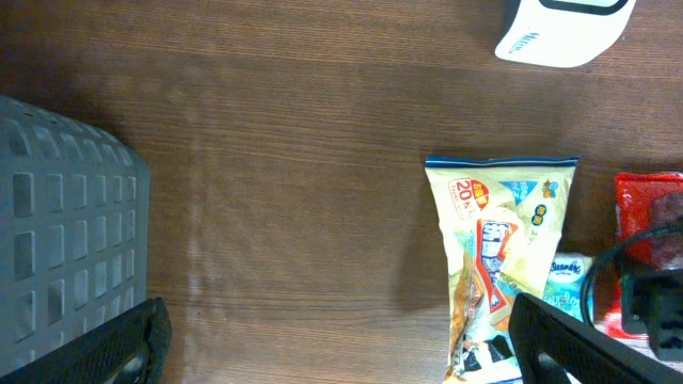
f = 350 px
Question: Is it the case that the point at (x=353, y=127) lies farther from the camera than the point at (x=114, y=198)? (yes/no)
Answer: Yes.

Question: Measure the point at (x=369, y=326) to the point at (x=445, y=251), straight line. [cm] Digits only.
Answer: 11.7

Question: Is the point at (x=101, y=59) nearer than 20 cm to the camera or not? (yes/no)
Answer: No.

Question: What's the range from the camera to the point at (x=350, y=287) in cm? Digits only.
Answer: 36.9

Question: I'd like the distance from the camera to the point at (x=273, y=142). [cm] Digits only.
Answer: 36.6

